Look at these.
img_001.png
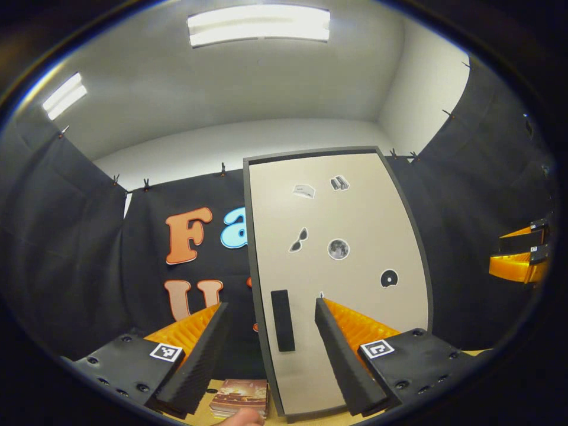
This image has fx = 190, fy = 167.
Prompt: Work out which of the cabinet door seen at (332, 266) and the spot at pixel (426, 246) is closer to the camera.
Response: It's the cabinet door seen at (332, 266).

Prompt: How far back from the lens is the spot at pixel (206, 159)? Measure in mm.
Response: Depth: 1881 millimetres.

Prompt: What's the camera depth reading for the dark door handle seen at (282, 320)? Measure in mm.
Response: Maybe 293 millimetres.

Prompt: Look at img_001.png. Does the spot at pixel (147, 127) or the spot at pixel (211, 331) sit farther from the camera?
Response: Probably the spot at pixel (147, 127).

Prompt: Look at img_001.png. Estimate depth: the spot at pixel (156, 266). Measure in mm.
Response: About 752 millimetres.

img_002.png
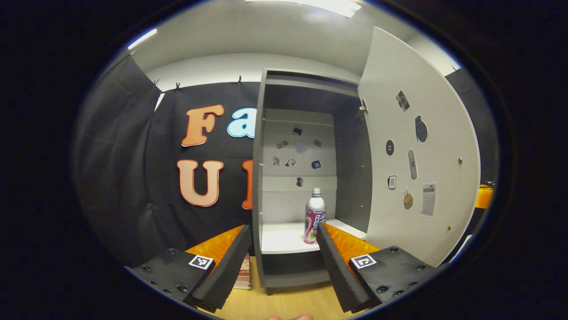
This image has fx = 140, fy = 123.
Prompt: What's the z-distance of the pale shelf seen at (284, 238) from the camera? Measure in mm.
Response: 400 millimetres or so.

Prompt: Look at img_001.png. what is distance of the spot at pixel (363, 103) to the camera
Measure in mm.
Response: Looks like 1868 millimetres.

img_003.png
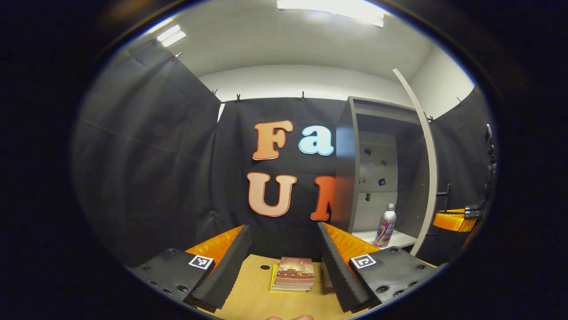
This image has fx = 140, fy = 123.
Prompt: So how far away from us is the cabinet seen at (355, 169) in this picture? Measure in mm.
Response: Roughly 396 millimetres from the viewpoint.

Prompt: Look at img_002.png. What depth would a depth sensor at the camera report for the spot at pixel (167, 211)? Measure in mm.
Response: I'd say 640 millimetres.

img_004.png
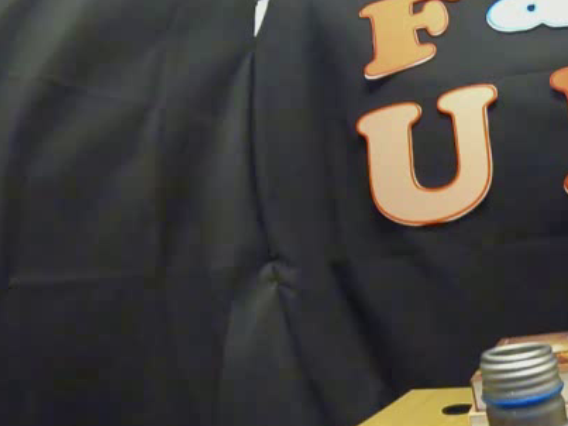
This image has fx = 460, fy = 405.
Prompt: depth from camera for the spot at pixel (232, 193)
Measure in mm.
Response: Close to 1072 millimetres.

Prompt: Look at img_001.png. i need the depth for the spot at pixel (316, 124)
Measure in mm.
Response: 2137 millimetres, roughly.

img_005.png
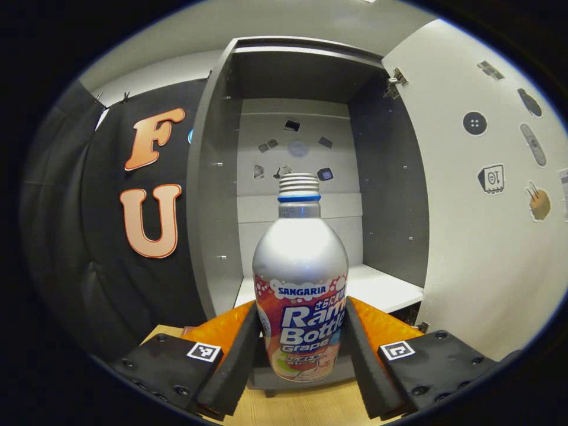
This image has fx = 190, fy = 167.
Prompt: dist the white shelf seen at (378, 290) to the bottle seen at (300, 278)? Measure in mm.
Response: 301 millimetres or so.

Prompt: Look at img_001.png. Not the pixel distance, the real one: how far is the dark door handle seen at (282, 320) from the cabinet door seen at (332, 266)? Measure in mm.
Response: 149 millimetres

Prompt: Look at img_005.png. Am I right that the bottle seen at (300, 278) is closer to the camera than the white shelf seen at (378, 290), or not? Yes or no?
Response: Yes.

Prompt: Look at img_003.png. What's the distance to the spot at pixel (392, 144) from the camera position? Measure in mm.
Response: Depth: 622 millimetres.

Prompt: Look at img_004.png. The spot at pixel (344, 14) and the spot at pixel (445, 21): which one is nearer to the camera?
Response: Going with the spot at pixel (445, 21).

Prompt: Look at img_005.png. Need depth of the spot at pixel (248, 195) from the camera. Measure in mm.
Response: Somewhere near 492 millimetres.

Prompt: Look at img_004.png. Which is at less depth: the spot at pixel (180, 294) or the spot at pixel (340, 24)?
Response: It looks like the spot at pixel (180, 294) is nearer.

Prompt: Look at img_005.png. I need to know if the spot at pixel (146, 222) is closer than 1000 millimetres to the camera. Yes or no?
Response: Yes.

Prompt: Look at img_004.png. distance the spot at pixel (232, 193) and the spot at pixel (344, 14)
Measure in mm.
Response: Looks like 590 millimetres.

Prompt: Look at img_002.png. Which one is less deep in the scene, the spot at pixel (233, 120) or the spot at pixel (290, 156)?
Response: I'd say the spot at pixel (290, 156).

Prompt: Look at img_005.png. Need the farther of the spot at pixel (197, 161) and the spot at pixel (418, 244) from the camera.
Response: The spot at pixel (418, 244) is the more distant one.

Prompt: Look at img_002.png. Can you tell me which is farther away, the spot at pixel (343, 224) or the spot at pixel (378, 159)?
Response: The spot at pixel (343, 224).

